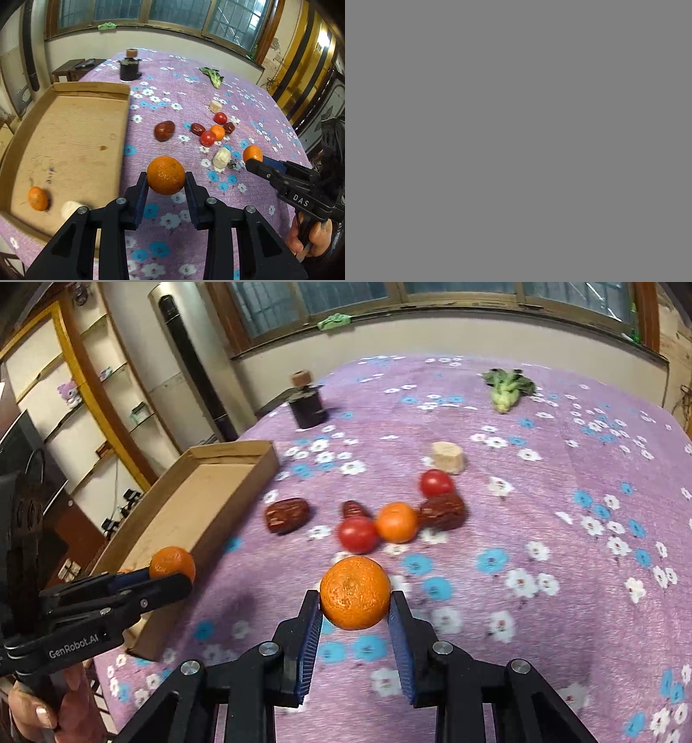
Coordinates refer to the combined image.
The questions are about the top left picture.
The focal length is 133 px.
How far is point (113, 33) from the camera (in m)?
0.938
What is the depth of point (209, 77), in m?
0.490
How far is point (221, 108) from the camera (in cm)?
31.2
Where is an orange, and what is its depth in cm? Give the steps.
Position in the image: (166, 175)
Edge pixels: (146, 176), (185, 175)
Span in pixels = sqrt((185 - 146)^2 + (176 - 175)^2) = 39 px
Real span ≈ 3.3 cm
Depth = focal length * real span / span in pixels = 133 * 3.3 / 39 = 11.3 cm
